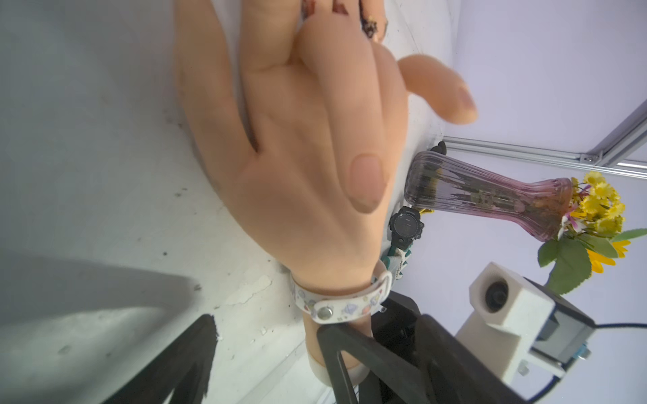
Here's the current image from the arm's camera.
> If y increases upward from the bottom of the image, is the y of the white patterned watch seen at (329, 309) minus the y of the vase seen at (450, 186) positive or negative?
negative
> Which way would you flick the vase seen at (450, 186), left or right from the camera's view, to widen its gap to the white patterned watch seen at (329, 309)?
right
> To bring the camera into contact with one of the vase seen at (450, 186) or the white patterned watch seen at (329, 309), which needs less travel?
the white patterned watch
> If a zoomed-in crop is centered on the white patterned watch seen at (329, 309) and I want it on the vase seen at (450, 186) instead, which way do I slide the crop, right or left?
right
